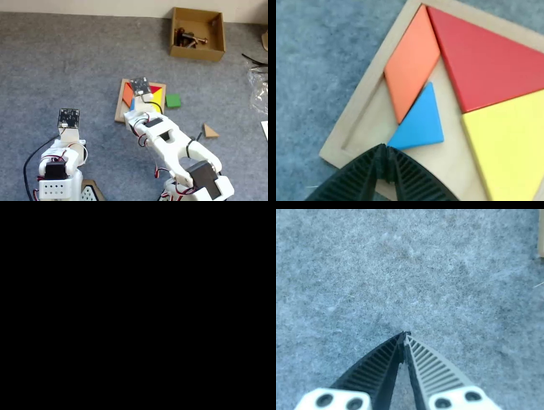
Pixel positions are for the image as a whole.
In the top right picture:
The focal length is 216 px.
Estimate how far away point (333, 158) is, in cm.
12.5
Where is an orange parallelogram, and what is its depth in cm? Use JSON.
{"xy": [411, 69], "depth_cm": 12.7}
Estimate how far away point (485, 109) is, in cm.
11.8
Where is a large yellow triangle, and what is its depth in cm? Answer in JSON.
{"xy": [512, 148], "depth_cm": 11.4}
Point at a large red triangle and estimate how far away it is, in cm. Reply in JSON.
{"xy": [481, 62], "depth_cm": 12.2}
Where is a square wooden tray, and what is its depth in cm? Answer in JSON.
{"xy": [362, 120], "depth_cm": 13.2}
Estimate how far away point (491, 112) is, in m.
0.12
